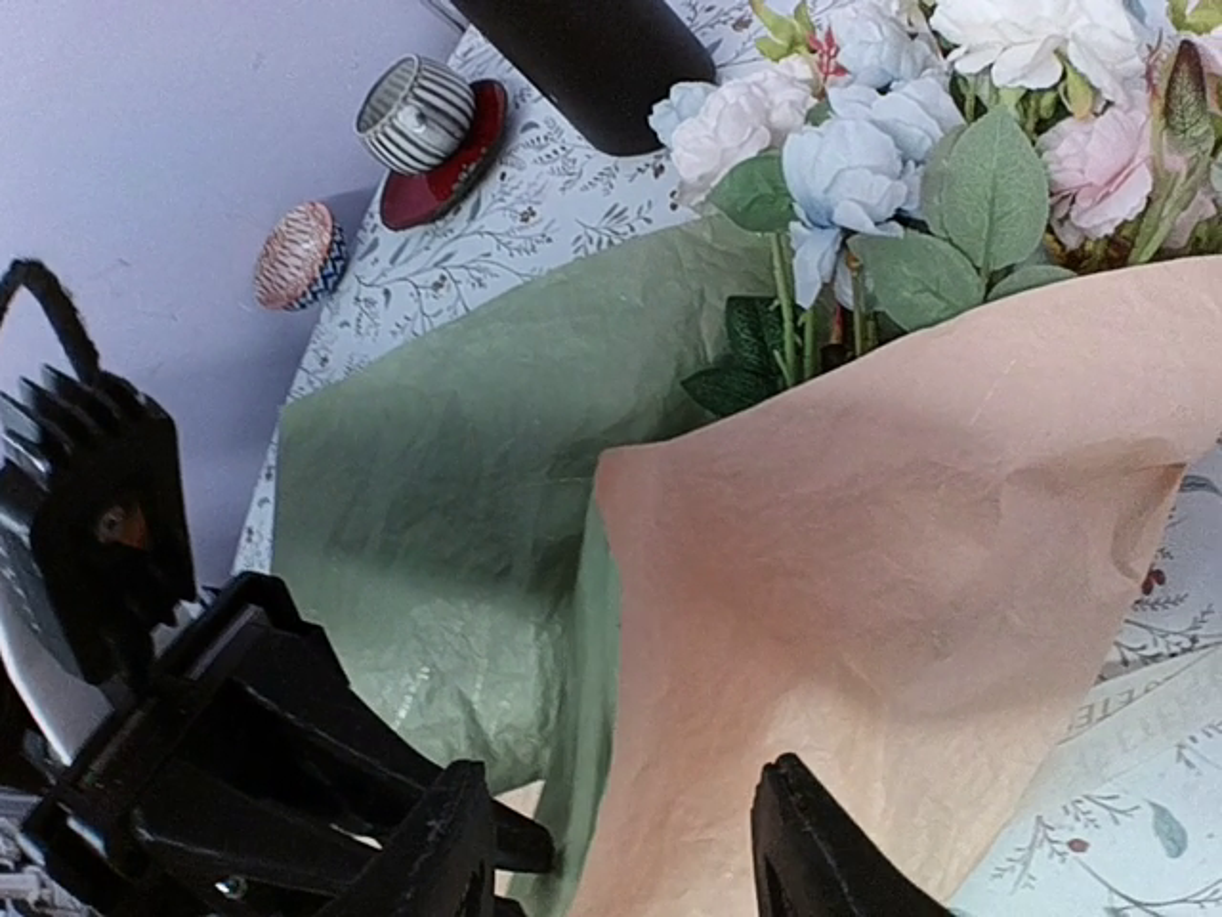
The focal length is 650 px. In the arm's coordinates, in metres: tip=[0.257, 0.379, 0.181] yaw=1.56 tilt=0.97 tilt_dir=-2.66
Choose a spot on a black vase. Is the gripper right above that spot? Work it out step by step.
Black vase: pixel (604, 58)
Spot straight below the gripper: (818, 737)
Offset right in the picture ≈ -0.060 m
Offset up in the picture ≈ 0.326 m
Picture right, in the arm's axes = (cos(yaw), sin(yaw)) = (cos(1.56), sin(1.56)) = (0.011, 1.000)
Picture up, in the arm's axes = (-sin(yaw), cos(yaw)) = (-1.000, 0.011)
Move = offset right * picture right + offset up * picture up = -0.060 * (0.011, 1.000) + 0.326 * (-1.000, 0.011) = (-0.327, -0.056) m
Goal = tip + move = (0.257, 0.379) + (-0.327, -0.056) = (-0.070, 0.323) m
Length of the move = sqrt((-0.327)^2 + (-0.056)^2) = 0.332 m
Lined up (within 0.02 m)? 0.332 >= 0.02, so no
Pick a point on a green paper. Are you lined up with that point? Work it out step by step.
Green paper: pixel (434, 482)
Spot straight below the gripper: (818, 737)
Offset right in the picture ≈ -0.184 m
Offset up in the picture ≈ 0.120 m
Picture right, in the arm's axes = (cos(yaw), sin(yaw)) = (cos(1.56), sin(1.56)) = (0.011, 1.000)
Picture up, in the arm's axes = (-sin(yaw), cos(yaw)) = (-1.000, 0.011)
Move = offset right * picture right + offset up * picture up = -0.184 * (0.011, 1.000) + 0.120 * (-1.000, 0.011) = (-0.122, -0.183) m
Goal = tip + move = (0.257, 0.379) + (-0.122, -0.183) = (0.135, 0.196) m
Length of the move = sqrt((-0.122)^2 + (-0.183)^2) = 0.220 m
Lined up (within 0.02 m)? 0.220 >= 0.02, so no
